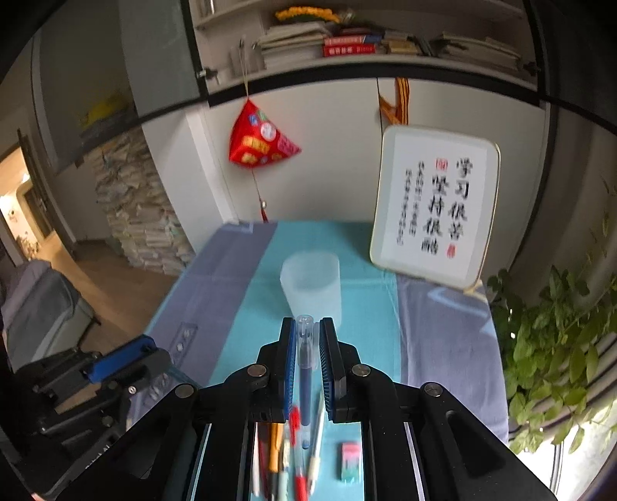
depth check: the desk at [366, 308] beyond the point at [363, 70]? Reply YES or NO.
NO

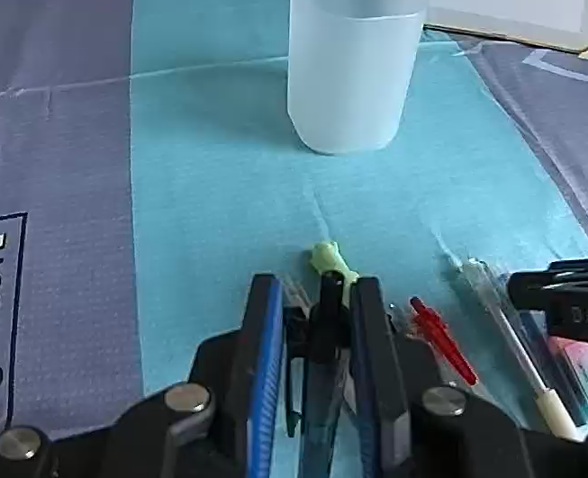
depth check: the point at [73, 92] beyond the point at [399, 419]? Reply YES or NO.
YES

